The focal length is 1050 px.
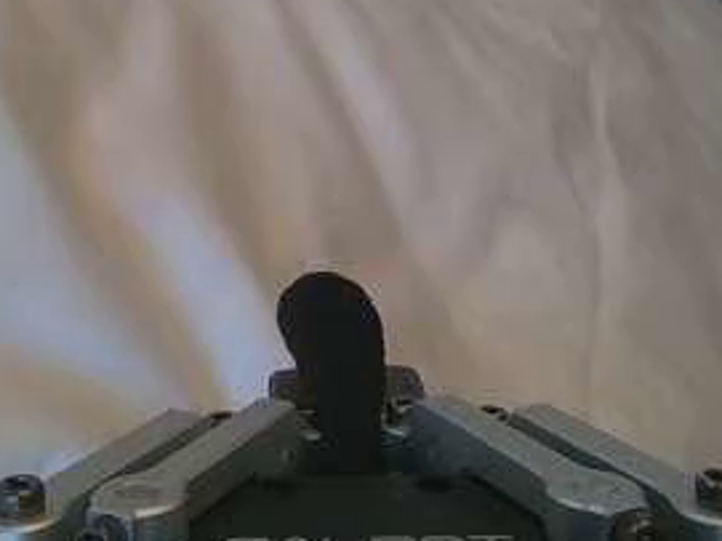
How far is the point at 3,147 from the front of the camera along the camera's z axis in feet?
0.740

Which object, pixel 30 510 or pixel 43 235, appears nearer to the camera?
pixel 30 510

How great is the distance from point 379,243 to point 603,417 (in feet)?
0.291

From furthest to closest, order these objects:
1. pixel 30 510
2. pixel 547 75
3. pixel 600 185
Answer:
1. pixel 547 75
2. pixel 600 185
3. pixel 30 510

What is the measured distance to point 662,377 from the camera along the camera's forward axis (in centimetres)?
38.9

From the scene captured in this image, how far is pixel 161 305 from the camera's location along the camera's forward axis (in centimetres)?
24.1

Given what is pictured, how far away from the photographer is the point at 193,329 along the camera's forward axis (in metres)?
0.244

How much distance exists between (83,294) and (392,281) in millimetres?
129

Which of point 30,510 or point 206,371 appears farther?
point 206,371

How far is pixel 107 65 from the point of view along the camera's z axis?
0.951ft

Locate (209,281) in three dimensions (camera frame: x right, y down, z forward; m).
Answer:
(-0.037, 0.002, 0.255)

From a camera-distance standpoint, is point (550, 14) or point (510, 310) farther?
point (550, 14)

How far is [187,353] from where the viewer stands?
0.238 meters

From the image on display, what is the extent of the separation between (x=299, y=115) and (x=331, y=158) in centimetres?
1.9

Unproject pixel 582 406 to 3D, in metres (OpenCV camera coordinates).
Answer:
(0.069, 0.042, 0.343)

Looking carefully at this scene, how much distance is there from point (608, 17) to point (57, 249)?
1.969 feet

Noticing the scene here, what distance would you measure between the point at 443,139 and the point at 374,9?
0.074 m

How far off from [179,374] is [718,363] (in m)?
0.279

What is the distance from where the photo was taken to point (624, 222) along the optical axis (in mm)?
465

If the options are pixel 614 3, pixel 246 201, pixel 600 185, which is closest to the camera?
pixel 246 201

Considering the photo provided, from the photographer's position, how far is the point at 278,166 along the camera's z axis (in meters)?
0.323

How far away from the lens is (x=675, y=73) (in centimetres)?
81.6

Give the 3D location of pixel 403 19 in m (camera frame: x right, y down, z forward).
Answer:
(0.019, -0.110, 0.457)
